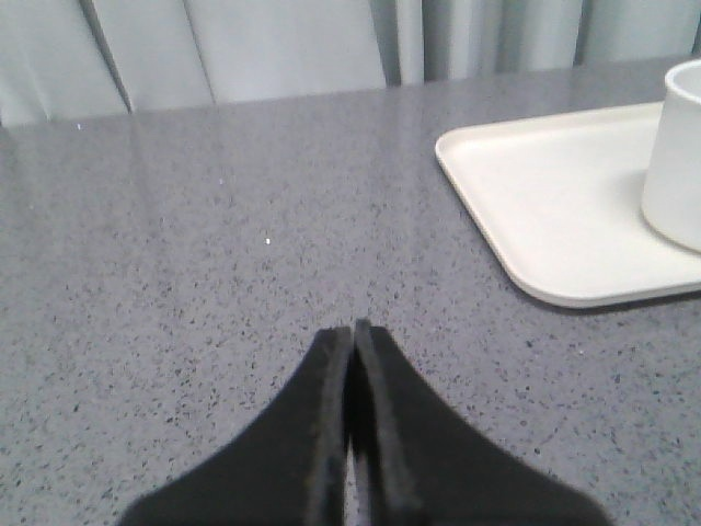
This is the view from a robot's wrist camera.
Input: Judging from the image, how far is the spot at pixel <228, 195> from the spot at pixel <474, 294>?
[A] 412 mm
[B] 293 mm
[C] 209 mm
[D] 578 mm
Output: C
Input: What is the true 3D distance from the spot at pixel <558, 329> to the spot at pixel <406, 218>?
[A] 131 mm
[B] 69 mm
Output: A
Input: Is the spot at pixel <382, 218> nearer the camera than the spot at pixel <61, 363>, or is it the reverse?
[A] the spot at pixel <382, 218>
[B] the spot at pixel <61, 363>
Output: B
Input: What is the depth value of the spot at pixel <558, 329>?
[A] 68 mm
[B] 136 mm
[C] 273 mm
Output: C
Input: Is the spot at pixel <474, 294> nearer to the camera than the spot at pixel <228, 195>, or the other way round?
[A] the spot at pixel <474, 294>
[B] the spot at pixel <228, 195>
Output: A
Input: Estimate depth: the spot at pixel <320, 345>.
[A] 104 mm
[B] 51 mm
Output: A
